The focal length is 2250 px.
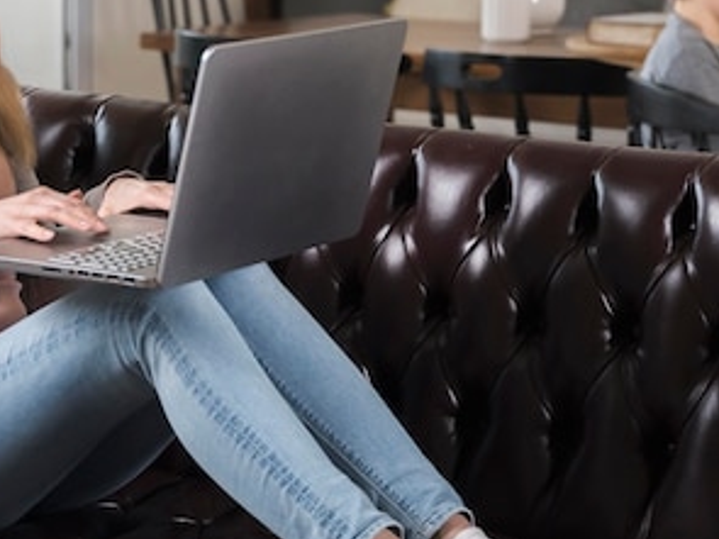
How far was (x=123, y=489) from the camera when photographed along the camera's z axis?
2.76m

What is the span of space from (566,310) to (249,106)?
0.54 meters

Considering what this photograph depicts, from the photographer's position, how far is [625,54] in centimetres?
455

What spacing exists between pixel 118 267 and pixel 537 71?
2113 mm

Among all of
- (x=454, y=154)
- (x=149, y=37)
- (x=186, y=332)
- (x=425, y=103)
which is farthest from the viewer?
(x=149, y=37)

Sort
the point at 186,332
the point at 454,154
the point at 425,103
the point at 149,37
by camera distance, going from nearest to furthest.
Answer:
the point at 186,332 → the point at 454,154 → the point at 425,103 → the point at 149,37

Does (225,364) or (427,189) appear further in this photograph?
(427,189)

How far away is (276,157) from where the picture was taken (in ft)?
7.65

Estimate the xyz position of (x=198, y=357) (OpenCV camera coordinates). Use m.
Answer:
(-0.17, 0.09, 2.32)

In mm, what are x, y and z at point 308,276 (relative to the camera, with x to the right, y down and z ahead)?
(-64, 9, 2818)

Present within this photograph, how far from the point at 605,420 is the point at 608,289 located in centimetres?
15

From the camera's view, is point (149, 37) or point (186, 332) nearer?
point (186, 332)

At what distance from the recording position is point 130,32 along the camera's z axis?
6.21 metres

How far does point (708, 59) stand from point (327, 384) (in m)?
1.60

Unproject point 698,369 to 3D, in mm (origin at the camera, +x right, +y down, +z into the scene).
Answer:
(382, 113, 2538)

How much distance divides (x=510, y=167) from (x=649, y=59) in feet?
4.27

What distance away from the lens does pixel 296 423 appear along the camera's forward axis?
2322 mm

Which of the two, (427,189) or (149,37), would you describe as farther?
(149,37)

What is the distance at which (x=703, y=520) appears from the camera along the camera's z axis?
251 cm

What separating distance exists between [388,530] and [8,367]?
1.50 feet

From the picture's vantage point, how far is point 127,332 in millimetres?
2357

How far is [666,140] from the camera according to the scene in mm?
3862

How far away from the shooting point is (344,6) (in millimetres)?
6674
